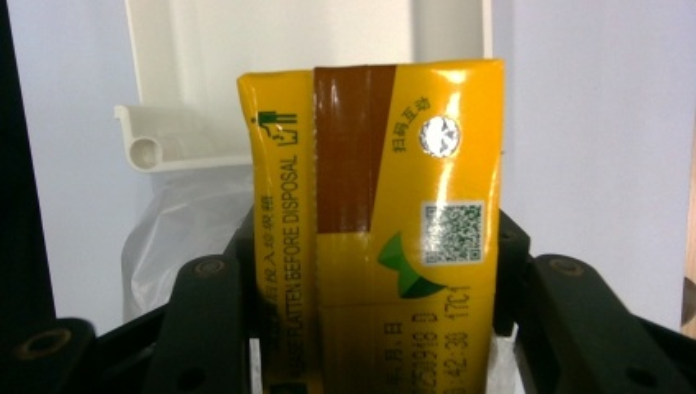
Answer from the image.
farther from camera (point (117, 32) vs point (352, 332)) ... point (117, 32)
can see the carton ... Y
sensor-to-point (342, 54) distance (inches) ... 10
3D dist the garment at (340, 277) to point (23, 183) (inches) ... not in frame
